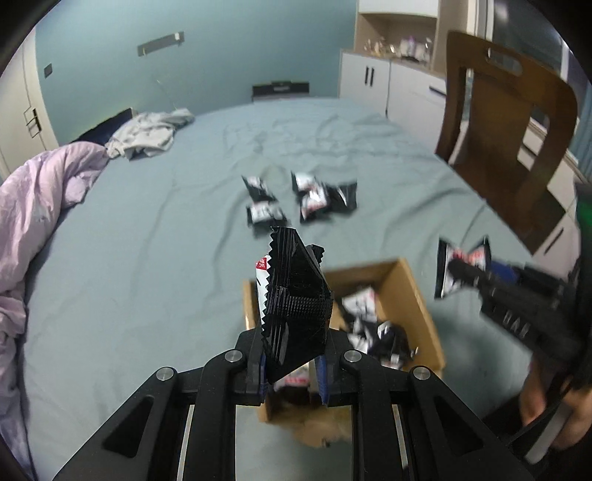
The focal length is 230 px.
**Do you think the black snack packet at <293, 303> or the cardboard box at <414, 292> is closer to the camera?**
The black snack packet

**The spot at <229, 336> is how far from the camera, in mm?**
About 254 mm

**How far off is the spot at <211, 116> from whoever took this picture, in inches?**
About 28.5 in

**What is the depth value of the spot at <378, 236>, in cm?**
About 35.3 cm

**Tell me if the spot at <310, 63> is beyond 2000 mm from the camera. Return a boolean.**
False

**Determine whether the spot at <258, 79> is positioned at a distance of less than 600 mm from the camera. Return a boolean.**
False

